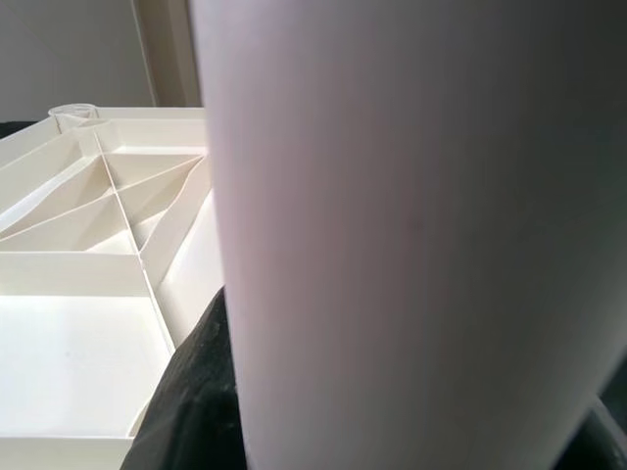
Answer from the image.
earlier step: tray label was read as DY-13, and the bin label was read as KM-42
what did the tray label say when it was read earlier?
the tray label was read as DY-13.
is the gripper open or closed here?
can't tell from this view
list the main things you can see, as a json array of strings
["white tray with compartments", "large blurry pale object up close", "small clear cup-like object", "dark blurry parts"]
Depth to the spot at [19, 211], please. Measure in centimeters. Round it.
30
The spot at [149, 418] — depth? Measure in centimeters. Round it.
6
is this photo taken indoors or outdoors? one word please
indoors
